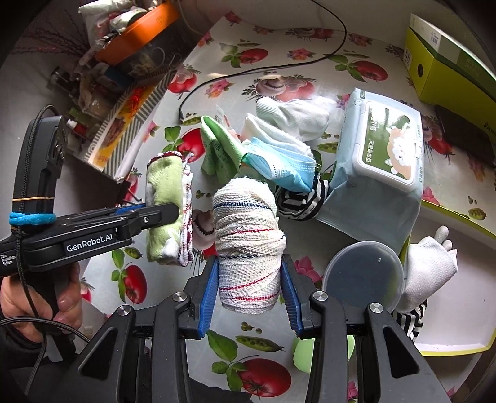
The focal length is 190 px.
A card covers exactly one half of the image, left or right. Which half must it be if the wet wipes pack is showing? left
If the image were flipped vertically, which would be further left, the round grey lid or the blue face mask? the blue face mask
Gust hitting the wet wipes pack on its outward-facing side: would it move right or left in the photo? left
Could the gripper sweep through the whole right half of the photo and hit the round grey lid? yes
